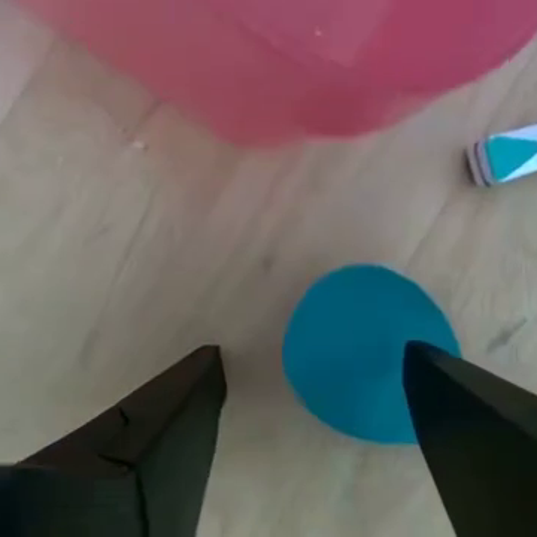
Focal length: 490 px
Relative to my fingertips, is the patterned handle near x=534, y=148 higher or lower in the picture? higher
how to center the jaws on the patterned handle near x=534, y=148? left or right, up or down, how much 5.2 centimetres to the right / 4.5 centimetres up
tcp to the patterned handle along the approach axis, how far 1.7 centimetres
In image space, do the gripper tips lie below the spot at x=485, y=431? no
